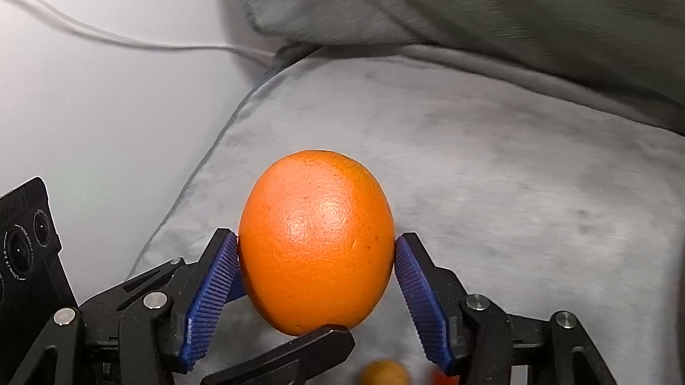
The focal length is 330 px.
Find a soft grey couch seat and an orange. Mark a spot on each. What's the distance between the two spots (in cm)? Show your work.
Soft grey couch seat: pixel (551, 204), depth ≈ 16.1 cm
Orange: pixel (316, 227), depth ≈ 10.2 cm
Difference across the image ≈ 14.8 cm
Depth difference = 16.1 − 10.2 = 5.9 cm
Straight-line distance = √(difference across the image² + depth difference²) = √(14.8² + 5.9²) = 15.9 cm
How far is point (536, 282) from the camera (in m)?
0.14
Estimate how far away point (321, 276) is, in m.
0.10
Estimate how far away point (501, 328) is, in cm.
6.1
